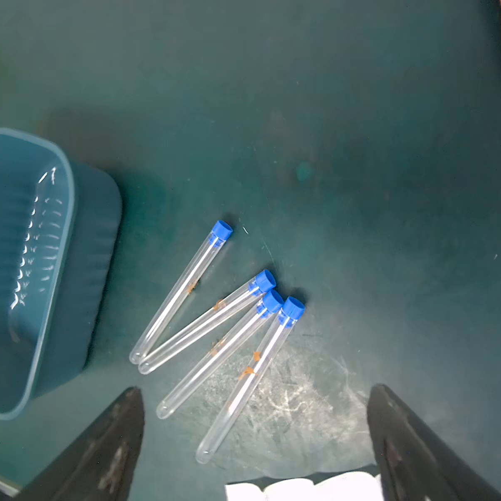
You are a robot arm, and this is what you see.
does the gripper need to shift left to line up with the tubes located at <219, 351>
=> Yes.
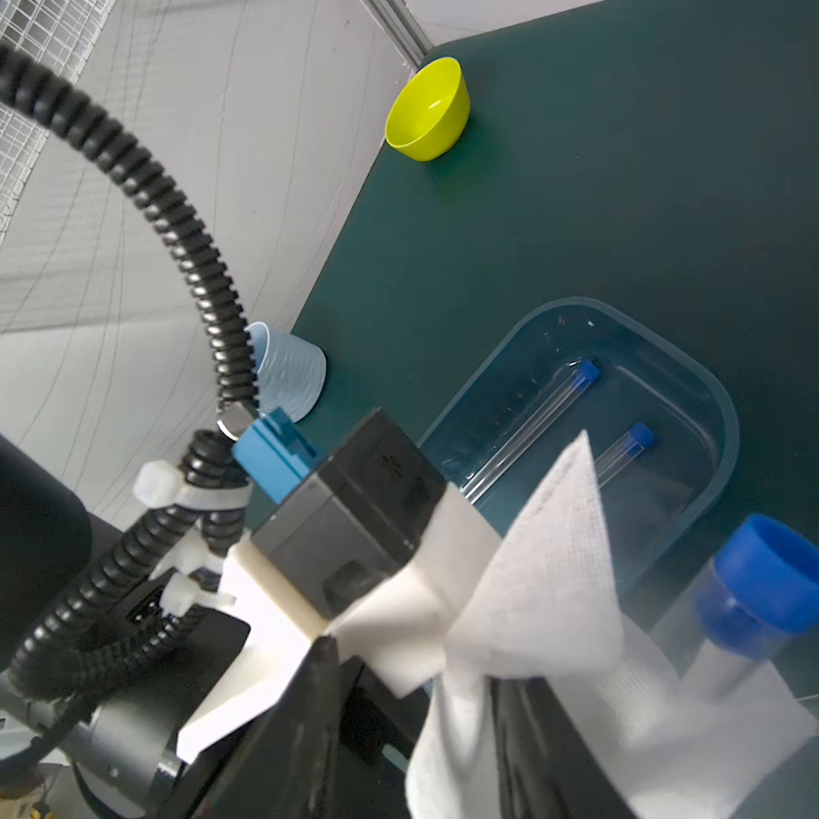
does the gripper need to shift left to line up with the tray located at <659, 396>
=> No.
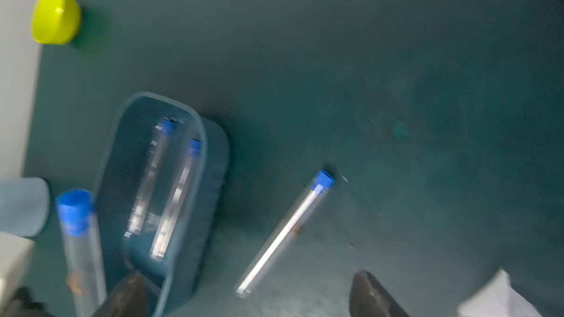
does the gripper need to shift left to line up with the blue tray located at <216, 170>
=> Yes.
